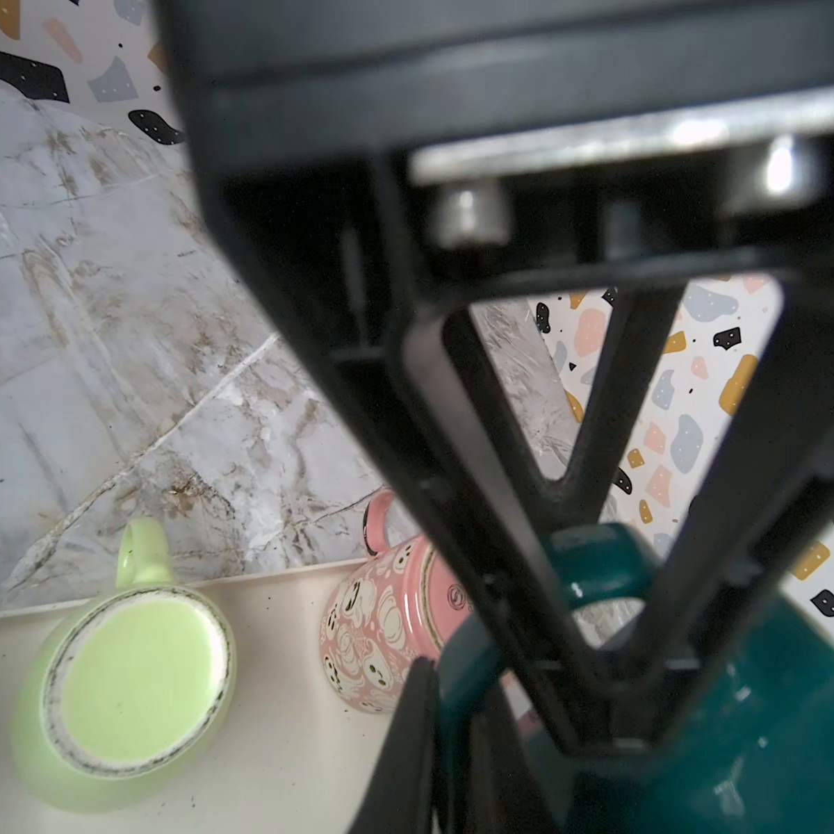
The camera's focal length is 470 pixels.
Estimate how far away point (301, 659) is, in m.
0.29
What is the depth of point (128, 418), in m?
0.31
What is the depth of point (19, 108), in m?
0.37
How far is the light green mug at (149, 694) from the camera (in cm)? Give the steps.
Real size ≈ 6.3 cm
Edge pixels: (55, 629), (205, 734)
Size in the image = √((205 - 55)² + (734 - 629)²) = 183 px
Depth = focal length · real size / size in the image = 470 · 6.3 / 183 = 16.2 cm
